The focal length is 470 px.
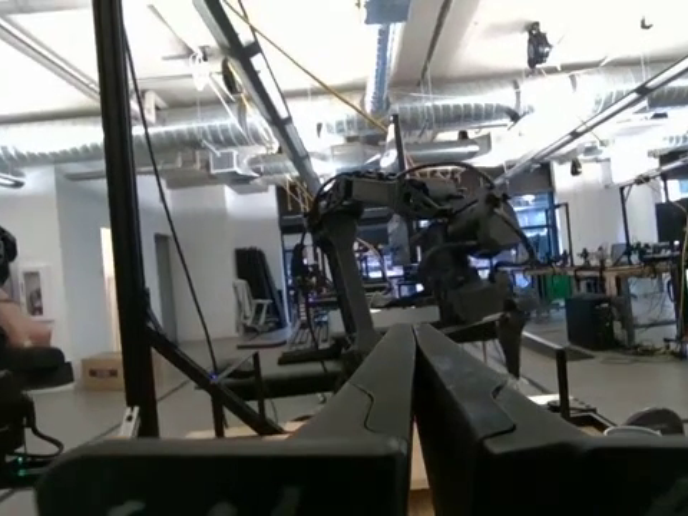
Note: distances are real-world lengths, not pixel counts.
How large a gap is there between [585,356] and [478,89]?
297.5 cm

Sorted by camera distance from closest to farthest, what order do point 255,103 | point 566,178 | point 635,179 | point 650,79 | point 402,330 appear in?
point 402,330 < point 255,103 < point 650,79 < point 635,179 < point 566,178

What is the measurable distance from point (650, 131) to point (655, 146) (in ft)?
0.668

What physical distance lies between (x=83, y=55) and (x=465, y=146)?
415.2 centimetres

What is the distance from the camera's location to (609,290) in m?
5.018

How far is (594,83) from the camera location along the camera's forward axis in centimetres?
473.8

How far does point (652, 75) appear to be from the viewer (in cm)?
453.5

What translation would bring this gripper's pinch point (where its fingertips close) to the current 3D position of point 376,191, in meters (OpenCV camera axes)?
(0.031, -0.117, 0.573)

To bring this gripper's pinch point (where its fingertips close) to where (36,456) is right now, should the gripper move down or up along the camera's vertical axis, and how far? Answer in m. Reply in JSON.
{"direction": "down", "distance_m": 0.315}

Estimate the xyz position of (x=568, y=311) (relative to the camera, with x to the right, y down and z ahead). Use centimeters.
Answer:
(251.2, 60.2, 505.3)

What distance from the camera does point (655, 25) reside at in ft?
13.138

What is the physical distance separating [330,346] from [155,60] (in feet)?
13.736

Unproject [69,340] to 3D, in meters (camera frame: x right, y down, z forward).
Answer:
(-3.158, 0.953, 5.526)

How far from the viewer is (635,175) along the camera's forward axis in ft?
17.710

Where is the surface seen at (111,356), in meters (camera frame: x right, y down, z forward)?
(-2.681, 1.136, 5.509)

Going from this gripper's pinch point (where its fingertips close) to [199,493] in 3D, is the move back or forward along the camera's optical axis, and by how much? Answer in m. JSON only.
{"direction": "back", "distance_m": 0.071}

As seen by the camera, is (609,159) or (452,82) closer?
(452,82)

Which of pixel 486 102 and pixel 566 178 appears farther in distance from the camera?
pixel 566 178

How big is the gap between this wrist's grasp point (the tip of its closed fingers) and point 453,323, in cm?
49.0

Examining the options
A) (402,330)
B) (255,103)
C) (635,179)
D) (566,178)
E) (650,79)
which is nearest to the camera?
(402,330)

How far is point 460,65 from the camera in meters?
4.653

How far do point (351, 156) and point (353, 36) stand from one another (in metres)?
1.762

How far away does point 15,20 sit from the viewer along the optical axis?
3562 millimetres

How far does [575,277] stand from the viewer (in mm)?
5443

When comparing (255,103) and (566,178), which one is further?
(566,178)

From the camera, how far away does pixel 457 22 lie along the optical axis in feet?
12.904

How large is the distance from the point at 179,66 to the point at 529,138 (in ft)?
13.141
